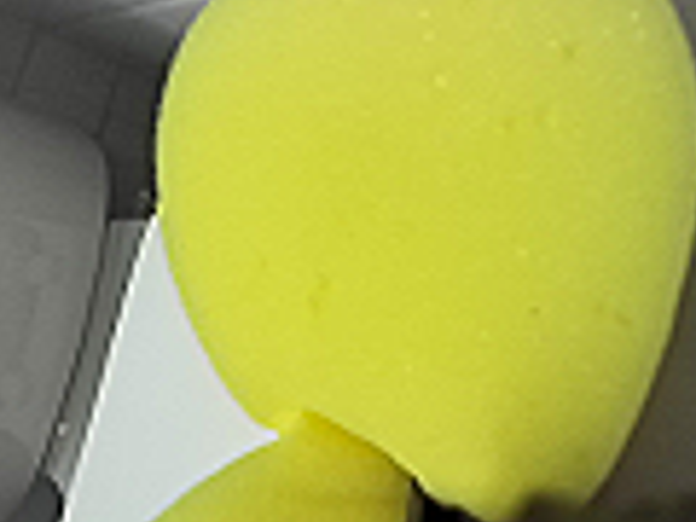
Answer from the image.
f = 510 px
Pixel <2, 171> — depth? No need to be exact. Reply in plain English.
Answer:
Roughly 39 cm.
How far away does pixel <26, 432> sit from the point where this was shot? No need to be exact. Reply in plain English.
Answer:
Around 42 cm.
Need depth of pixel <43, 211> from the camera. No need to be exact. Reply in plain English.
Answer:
Approximately 41 cm.
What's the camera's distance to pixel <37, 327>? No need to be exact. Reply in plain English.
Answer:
Looks like 41 cm.
